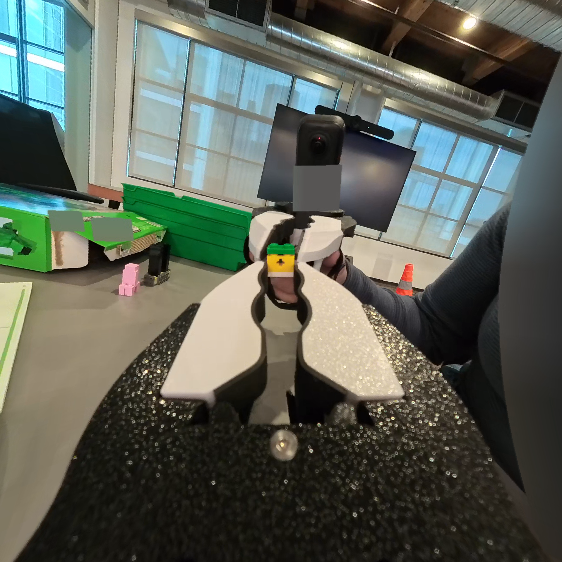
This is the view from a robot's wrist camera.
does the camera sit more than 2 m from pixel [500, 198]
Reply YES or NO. YES.
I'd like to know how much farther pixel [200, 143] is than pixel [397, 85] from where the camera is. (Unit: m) 0.64 m.
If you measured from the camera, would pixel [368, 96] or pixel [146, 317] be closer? Pixel [146, 317].
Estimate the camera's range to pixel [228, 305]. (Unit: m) 0.09 m.
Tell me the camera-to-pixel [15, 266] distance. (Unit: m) 0.31 m.
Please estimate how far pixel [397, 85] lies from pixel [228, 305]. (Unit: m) 4.30 m.
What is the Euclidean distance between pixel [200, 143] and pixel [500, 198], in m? 5.38 m.
